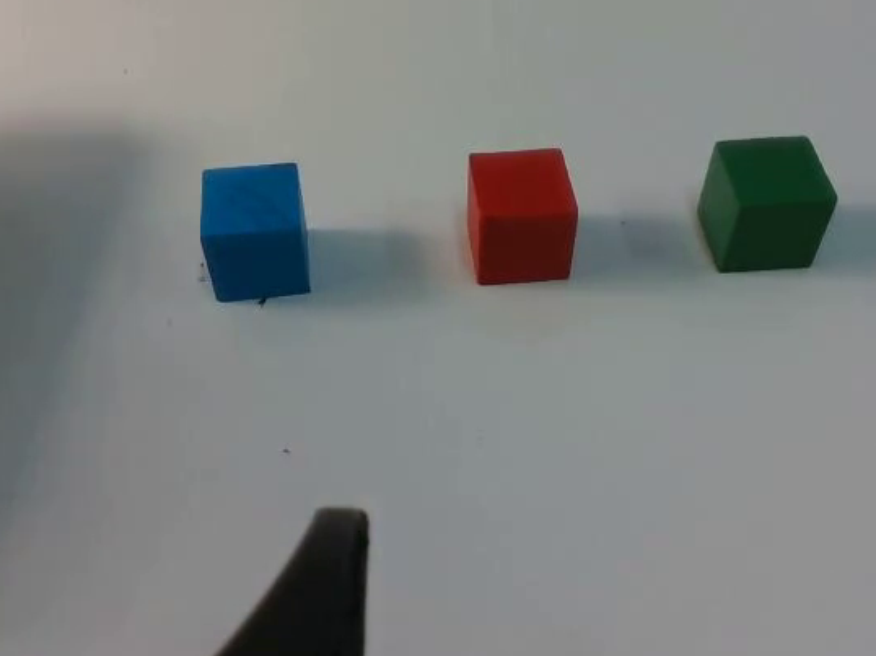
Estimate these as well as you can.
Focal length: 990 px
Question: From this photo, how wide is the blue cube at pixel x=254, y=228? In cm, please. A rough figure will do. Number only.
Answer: 5

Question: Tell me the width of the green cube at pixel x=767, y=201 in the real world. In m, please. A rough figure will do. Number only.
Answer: 0.07

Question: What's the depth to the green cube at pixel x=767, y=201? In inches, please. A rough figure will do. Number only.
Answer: 19

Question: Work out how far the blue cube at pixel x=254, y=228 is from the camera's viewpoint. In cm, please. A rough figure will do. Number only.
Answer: 47

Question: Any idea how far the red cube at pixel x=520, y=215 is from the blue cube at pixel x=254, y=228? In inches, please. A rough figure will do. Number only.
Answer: 5

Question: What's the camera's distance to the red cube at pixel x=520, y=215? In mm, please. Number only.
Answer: 472

